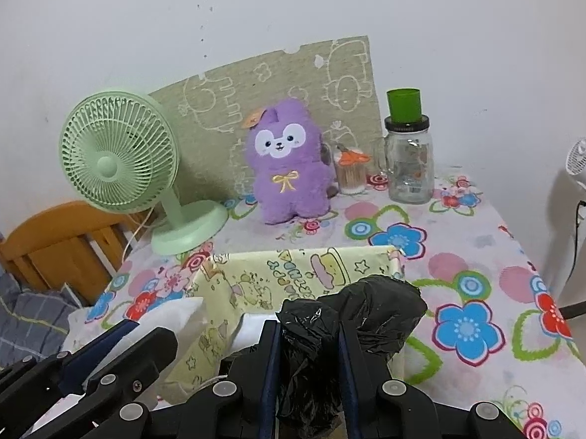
Placing a thin print of this photo face down on a lightbox and looking down through the paper, which side would the green lid appear on: right or left?
Left.
Turning the photo upside down by spinning it 180 degrees, on which side would the green lid appear, right or left?
Left.
Would the claim that the green lid is smaller than the purple plush toy be incorrect for the real objects?
No.
